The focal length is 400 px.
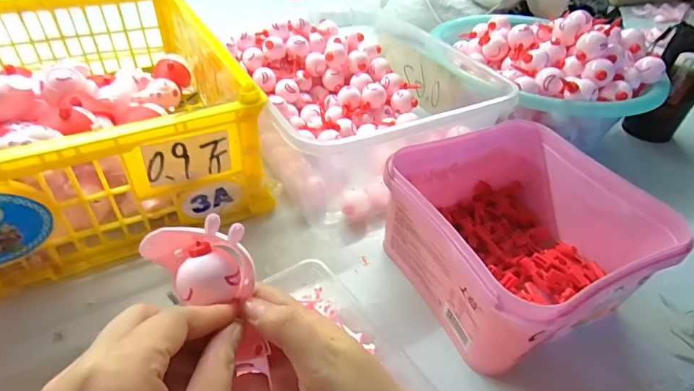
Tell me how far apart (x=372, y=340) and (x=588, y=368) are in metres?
0.192

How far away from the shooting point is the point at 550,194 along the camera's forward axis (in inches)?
17.10

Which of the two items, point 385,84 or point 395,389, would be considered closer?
point 395,389

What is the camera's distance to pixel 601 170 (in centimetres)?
38.3

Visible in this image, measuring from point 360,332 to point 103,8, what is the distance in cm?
64.5

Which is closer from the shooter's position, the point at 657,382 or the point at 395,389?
the point at 395,389

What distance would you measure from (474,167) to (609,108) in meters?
0.206

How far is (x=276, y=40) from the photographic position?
1.952 ft

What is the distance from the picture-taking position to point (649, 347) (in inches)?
14.56

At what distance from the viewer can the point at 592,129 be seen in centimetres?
54.2

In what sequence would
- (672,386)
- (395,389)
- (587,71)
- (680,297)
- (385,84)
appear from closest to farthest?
(395,389)
(672,386)
(680,297)
(587,71)
(385,84)

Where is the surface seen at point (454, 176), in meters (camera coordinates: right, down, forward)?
(0.115, -0.021, 0.438)

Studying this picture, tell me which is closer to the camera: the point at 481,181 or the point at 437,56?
the point at 481,181

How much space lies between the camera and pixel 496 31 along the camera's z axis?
610 mm

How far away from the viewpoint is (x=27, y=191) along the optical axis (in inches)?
12.83

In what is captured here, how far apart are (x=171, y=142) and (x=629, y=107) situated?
0.534m

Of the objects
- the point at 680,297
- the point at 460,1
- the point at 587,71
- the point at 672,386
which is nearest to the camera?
the point at 672,386

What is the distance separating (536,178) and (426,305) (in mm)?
190

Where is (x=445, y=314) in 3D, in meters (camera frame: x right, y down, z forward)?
(0.087, 0.104, 0.358)

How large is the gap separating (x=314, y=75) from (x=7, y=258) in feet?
1.424

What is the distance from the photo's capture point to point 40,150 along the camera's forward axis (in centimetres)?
31.2

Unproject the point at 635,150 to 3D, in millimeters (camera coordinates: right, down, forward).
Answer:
(435, -68, 618)

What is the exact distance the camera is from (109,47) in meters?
0.664
